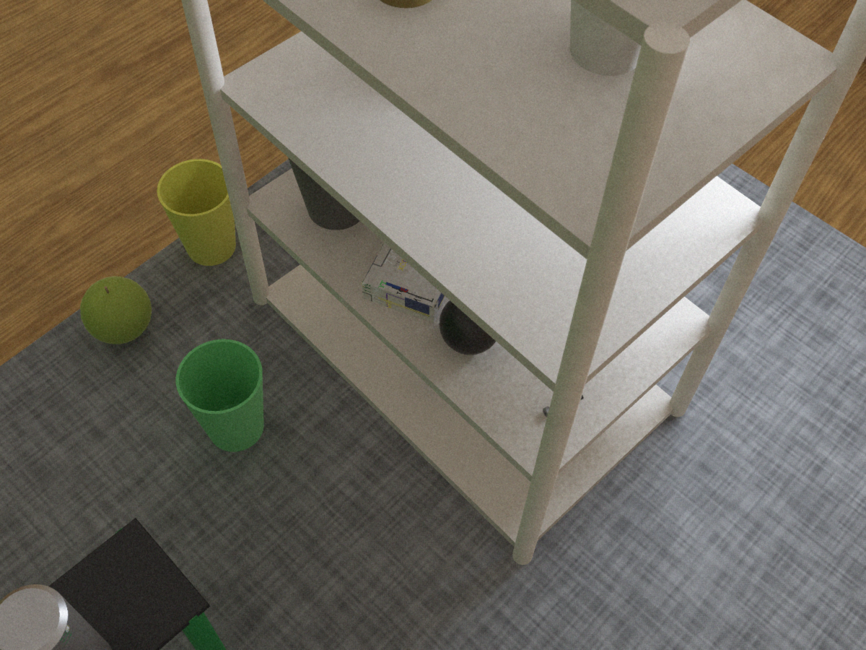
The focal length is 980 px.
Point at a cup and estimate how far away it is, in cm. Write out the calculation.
Position in the image: (197, 196)
Opposite edges: (184, 161), (209, 265)
Span in the image = √((209 − 184)² + (265 − 161)²) = 107 px
Physical span ≈ 12.5 cm
Distance from the camera = focal length × physical span ÷ span in the image = 980 × 12.5 ÷ 107 = 114.5 cm
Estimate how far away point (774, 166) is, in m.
2.077
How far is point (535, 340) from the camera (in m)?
0.726
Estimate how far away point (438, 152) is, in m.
0.824
